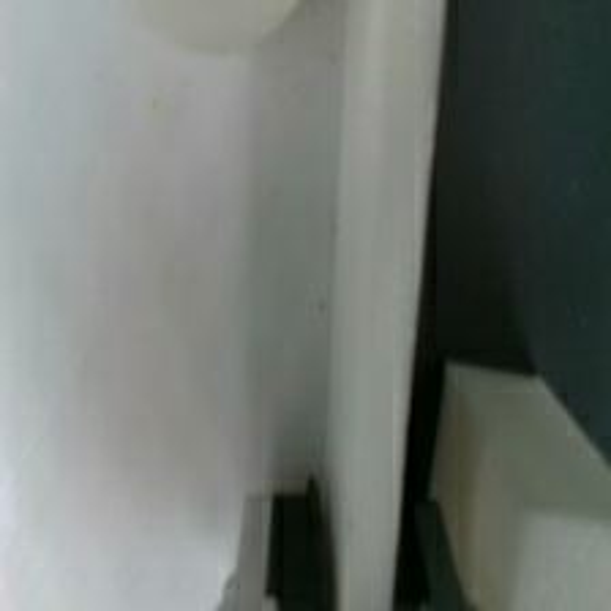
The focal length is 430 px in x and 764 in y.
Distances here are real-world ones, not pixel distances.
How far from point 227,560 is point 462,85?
0.215ft

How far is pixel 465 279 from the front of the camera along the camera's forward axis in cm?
8.6

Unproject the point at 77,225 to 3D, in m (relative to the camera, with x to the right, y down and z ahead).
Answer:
(-0.038, -0.007, 0.071)

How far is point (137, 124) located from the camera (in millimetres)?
69

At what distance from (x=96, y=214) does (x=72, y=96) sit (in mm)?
11

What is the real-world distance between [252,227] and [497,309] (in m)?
0.050

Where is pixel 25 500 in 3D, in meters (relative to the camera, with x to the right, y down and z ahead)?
(-0.050, 0.020, 0.076)

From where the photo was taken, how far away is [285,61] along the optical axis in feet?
0.222

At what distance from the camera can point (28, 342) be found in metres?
0.073

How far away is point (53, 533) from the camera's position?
0.077 meters

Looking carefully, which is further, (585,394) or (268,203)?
(585,394)

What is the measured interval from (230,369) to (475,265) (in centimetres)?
4.9

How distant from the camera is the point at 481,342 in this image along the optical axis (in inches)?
3.47

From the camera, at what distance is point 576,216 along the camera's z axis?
0.085 m

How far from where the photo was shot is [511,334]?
3.48 inches

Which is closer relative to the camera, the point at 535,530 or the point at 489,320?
the point at 535,530

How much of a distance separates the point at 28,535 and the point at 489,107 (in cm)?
9.4

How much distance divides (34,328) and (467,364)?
81 millimetres

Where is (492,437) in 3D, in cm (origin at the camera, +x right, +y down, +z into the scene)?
(3.1, 1.3, 7.3)

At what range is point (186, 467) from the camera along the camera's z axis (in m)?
0.077
